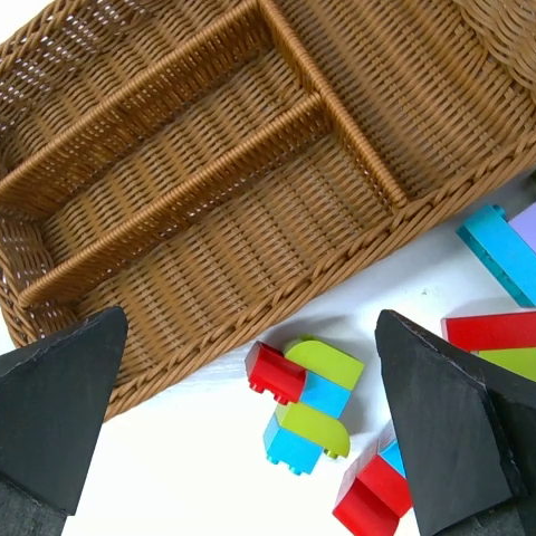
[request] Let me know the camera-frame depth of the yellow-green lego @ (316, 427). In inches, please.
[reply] 10.9 inches.
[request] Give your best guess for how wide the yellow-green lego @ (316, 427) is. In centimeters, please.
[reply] 1.9 centimeters.
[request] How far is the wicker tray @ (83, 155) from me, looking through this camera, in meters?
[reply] 0.336 meters.
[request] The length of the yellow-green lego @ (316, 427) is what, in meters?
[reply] 0.051 meters.
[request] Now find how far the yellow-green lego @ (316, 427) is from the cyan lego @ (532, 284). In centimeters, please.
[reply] 15.3 centimeters.
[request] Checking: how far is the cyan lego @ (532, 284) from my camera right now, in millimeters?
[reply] 248 millimeters.
